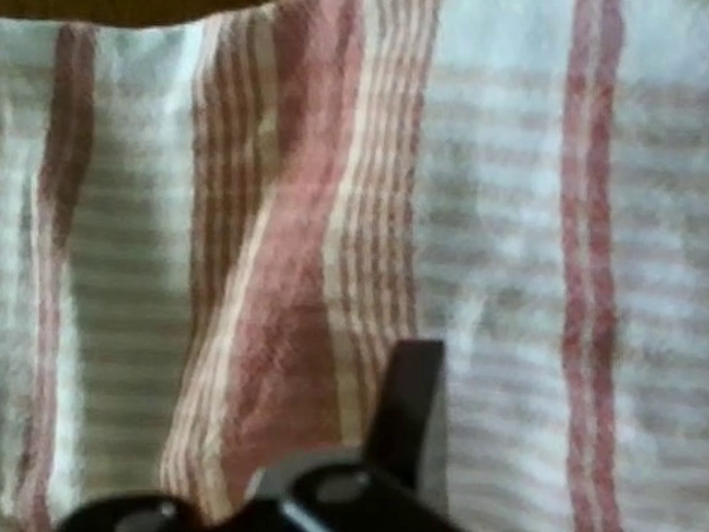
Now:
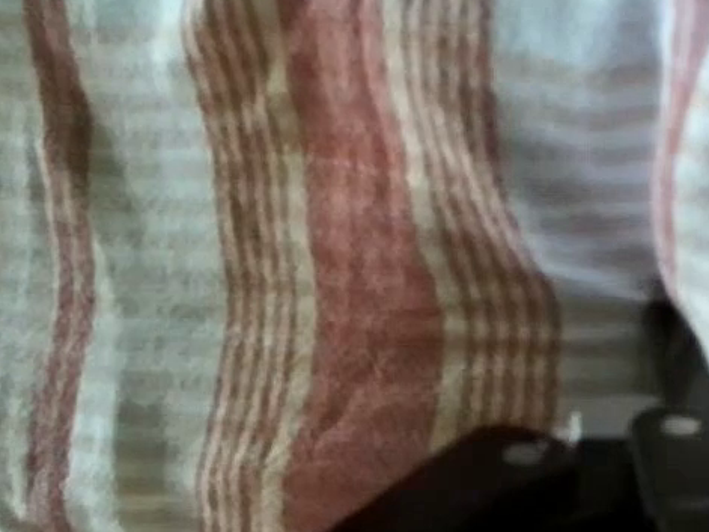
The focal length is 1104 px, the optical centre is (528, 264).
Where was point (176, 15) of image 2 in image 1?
[190, 72]
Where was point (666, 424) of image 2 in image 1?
moved
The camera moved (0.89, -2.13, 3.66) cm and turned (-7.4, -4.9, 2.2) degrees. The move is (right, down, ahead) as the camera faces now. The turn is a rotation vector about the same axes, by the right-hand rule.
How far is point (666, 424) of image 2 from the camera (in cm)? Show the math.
In image 1: it moved, so can't triangulate
Depth ≈ 13.0 cm
